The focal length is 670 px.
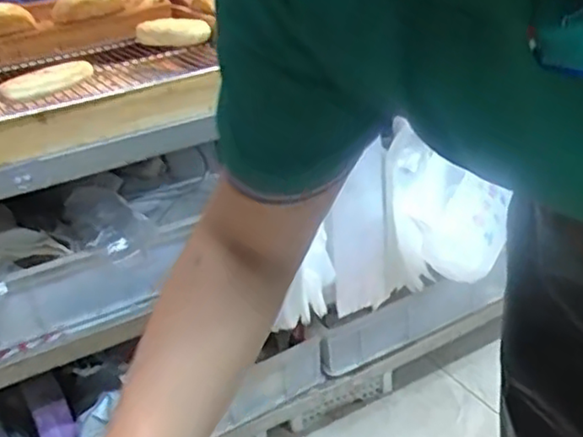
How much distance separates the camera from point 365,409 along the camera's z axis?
58.74 inches

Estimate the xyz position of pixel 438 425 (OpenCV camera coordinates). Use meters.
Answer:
(0.310, 0.438, 1.424)

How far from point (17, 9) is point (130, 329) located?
1.885 ft

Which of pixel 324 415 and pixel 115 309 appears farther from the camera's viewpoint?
pixel 324 415

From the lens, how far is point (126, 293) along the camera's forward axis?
1.16 metres

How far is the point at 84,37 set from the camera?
42.15 inches

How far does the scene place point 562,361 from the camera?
552 mm

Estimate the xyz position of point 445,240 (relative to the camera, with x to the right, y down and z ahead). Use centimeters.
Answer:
(25.8, 3.6, 112.2)

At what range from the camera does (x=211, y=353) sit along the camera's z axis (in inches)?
16.43

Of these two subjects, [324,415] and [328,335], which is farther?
[324,415]

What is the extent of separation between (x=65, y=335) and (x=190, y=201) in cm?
30.4

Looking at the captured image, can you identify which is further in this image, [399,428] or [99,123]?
[399,428]

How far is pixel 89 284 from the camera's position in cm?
109.3

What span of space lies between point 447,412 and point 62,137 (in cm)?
100.3

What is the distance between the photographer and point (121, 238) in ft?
3.37

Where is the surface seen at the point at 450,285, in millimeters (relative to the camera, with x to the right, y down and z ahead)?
(341, 143, 1437)

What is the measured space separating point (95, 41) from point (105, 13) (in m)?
0.07

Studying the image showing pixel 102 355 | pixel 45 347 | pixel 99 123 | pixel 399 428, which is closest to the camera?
pixel 99 123

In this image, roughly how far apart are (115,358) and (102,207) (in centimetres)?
27.9

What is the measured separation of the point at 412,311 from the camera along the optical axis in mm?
1408

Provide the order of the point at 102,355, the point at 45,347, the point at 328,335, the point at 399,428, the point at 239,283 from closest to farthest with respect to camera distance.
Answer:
1. the point at 239,283
2. the point at 45,347
3. the point at 102,355
4. the point at 328,335
5. the point at 399,428

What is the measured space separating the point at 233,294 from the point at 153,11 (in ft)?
2.72

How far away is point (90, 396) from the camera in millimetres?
1293
